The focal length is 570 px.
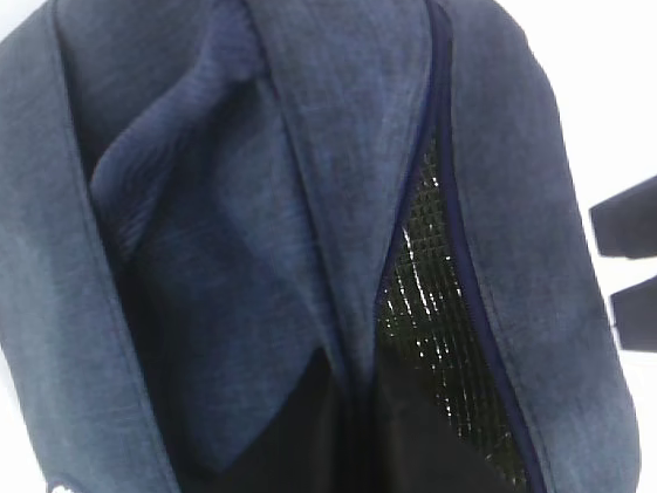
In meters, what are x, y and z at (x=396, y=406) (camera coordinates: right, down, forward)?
(0.011, 0.025, 0.090)

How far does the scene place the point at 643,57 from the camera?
0.495 metres

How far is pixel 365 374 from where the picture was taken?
101 millimetres

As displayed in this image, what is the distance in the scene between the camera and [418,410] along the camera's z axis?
0.303 ft

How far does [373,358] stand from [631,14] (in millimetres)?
512

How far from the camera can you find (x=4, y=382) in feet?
0.946

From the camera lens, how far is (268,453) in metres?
0.080

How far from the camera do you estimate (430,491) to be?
0.230 feet

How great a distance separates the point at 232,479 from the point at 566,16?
475 millimetres

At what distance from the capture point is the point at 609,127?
469 millimetres

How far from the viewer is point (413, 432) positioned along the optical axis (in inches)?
3.30

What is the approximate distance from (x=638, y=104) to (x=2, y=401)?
0.509 m

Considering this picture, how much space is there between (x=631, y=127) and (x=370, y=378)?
47.4cm

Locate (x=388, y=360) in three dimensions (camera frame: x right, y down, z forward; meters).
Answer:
(0.011, 0.022, 0.110)

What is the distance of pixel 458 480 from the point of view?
7.2cm

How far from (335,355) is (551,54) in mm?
412

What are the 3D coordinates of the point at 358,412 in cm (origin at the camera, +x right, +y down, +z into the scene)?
(0.5, 2.7, 9.5)
